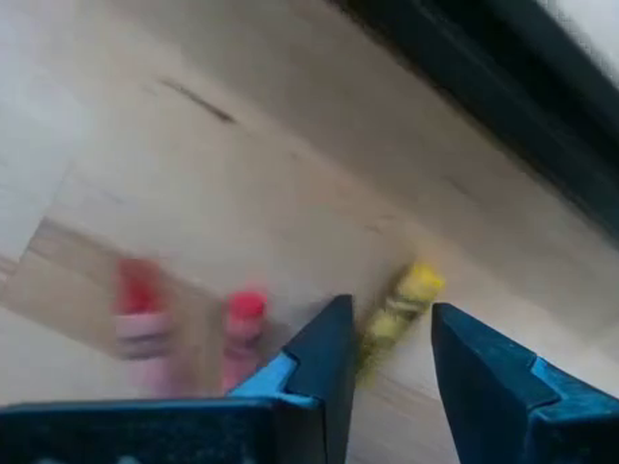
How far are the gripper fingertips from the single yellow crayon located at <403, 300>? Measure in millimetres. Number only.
4
